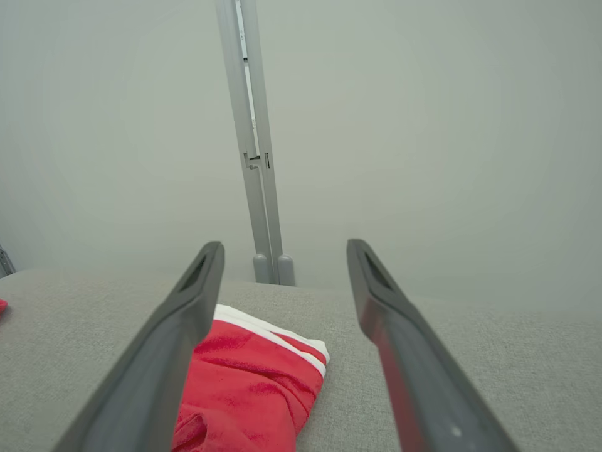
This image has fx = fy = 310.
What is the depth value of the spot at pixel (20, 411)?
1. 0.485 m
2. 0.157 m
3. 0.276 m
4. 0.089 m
3
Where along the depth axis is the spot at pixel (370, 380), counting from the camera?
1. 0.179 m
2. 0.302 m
2
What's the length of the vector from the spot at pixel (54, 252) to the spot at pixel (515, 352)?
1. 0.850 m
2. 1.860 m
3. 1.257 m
3
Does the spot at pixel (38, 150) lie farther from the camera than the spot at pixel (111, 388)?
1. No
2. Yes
2
